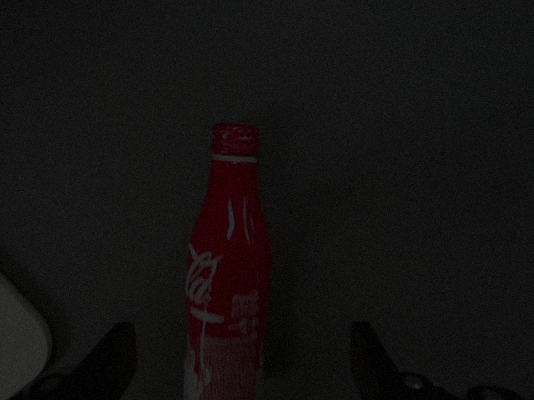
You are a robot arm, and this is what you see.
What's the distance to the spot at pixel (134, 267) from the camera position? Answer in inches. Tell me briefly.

The camera is 9.7 inches from the spot at pixel (134, 267).

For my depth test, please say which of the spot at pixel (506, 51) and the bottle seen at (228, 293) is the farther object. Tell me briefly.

The spot at pixel (506, 51).

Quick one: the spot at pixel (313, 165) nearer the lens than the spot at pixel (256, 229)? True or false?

false

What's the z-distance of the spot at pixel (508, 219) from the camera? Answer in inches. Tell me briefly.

I'd estimate 9.4 inches.

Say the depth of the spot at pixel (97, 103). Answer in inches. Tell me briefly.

Roughly 9.1 inches.

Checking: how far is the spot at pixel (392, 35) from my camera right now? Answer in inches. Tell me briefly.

About 8.8 inches.

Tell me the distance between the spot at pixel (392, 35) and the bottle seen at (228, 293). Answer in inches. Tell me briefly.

Approximately 7.1 inches.

